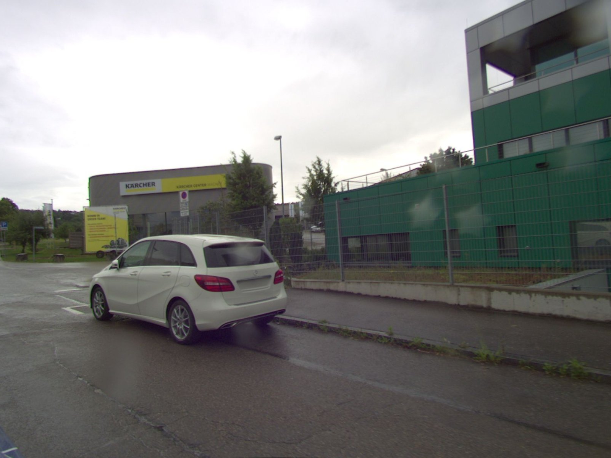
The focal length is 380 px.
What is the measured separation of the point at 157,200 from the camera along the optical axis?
135 ft

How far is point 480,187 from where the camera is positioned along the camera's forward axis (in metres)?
14.2

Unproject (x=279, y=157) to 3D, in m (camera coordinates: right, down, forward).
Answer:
(-1.81, -4.79, 26.21)

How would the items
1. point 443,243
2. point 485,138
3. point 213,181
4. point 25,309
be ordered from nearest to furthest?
point 25,309, point 443,243, point 485,138, point 213,181

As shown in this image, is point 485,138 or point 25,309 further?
point 485,138

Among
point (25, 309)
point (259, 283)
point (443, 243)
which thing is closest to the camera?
point (259, 283)

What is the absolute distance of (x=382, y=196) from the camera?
17417mm

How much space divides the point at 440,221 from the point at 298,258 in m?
7.92

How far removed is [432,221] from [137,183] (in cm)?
3531

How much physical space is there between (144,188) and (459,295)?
131ft

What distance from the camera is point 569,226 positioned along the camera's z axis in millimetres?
12205

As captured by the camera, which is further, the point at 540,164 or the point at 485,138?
the point at 485,138

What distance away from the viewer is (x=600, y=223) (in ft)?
38.9

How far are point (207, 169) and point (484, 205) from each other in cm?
3245

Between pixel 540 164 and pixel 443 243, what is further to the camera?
pixel 443 243

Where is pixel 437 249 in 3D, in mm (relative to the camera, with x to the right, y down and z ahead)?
(5189, 803, 15443)

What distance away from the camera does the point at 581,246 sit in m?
12.2

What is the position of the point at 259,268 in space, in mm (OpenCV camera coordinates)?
(-692, 564, 5568)

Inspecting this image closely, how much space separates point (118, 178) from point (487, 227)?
39.0 meters

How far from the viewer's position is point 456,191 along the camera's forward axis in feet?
48.6

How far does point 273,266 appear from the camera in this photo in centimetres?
593

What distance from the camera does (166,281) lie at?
18.0ft

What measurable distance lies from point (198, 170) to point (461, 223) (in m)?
32.3
